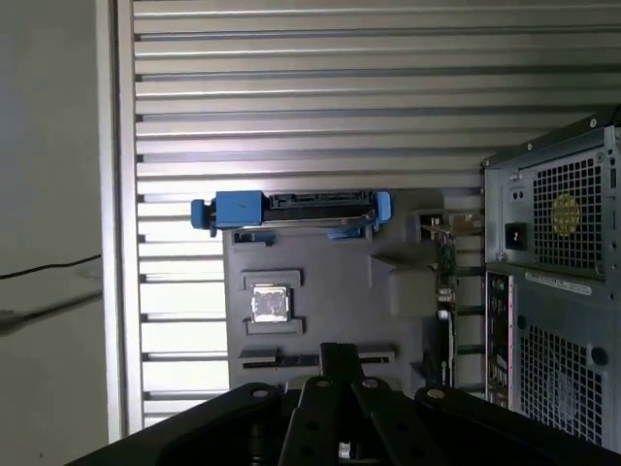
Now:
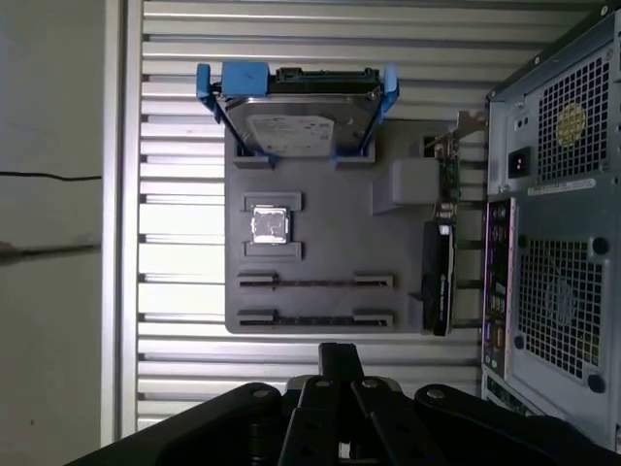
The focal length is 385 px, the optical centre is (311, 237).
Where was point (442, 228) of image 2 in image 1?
[441, 313]
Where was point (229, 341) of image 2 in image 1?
hidden
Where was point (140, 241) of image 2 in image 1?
[142, 320]
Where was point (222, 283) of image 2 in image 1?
[225, 359]
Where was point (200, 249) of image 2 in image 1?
[202, 324]
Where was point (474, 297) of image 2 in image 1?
[477, 363]
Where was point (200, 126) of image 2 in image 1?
hidden
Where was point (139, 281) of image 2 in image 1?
[142, 360]
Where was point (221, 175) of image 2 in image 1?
[220, 253]
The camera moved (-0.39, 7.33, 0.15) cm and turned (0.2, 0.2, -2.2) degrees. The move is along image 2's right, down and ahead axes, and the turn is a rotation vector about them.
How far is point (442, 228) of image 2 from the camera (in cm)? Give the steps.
Same point in image 1: (441, 313)
Lens distortion: small
With the camera's turn undone = (441, 313) rotated by (-0.2, -0.2, 2.2) degrees = (437, 319)
Shift in y = 319 − 228 = 91 px
Pixels from centre = 319 − 237 = 82 px
Depth = (focal length × move down − pixels from centre × move ahead) ÷ shift = (385 × 7.33 − 82 × 0.15) ÷ 91 = (2822.05 − 12.3) ÷ 91 = 2809.75 ÷ 91 = 30.9 cm
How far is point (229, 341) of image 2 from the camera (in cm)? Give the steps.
Same point in image 1: hidden, so can't triangulate
Estimated depth ≈ 37.9 cm
